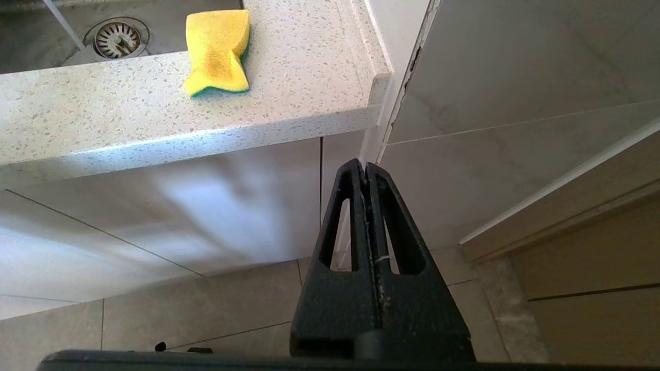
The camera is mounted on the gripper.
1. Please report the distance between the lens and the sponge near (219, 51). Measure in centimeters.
31.5 centimeters
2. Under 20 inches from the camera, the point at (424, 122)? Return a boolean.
true
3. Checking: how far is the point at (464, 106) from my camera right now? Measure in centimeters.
32.7 centimeters
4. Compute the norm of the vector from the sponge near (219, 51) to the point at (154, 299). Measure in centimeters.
108.5 centimeters
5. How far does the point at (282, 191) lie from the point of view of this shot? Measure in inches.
22.0 inches
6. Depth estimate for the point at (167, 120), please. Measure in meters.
0.308 meters
